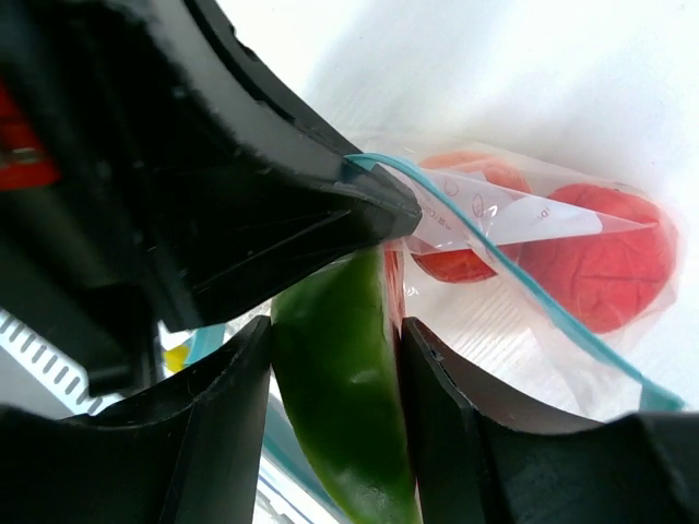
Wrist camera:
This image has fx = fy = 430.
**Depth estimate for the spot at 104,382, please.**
98 mm.

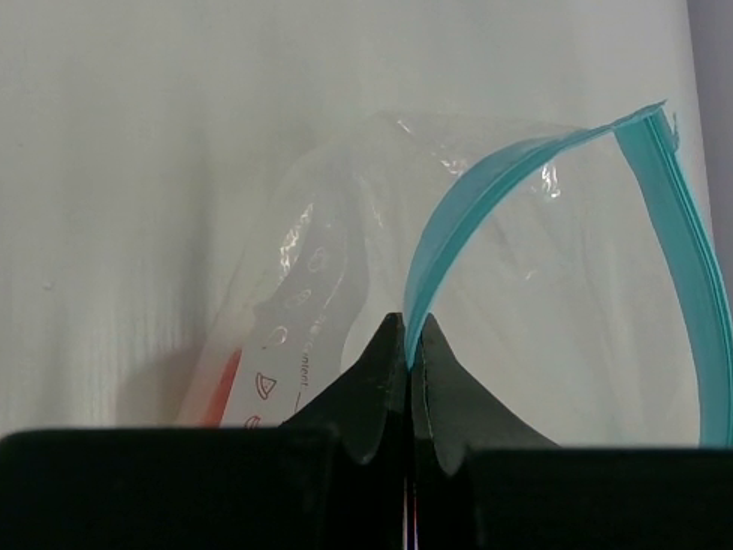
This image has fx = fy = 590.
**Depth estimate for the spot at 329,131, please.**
303 mm.

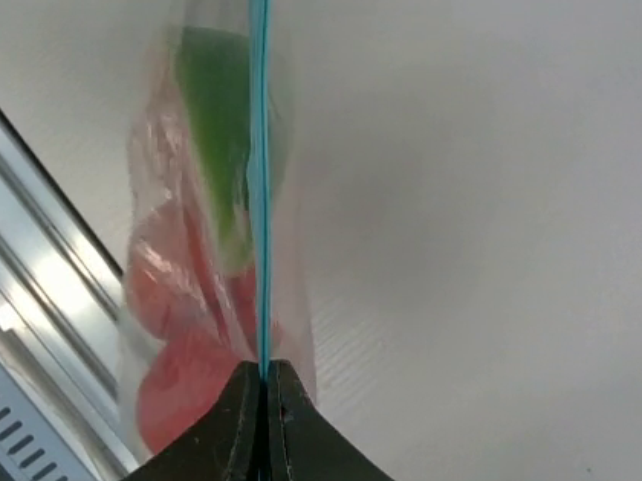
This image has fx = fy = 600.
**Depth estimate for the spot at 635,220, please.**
411 mm.

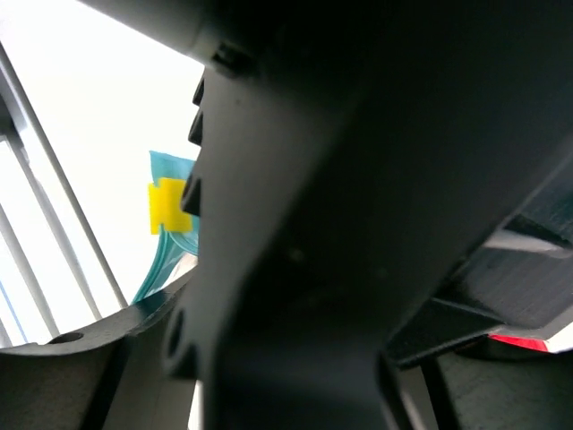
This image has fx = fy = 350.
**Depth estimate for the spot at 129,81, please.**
234 mm.

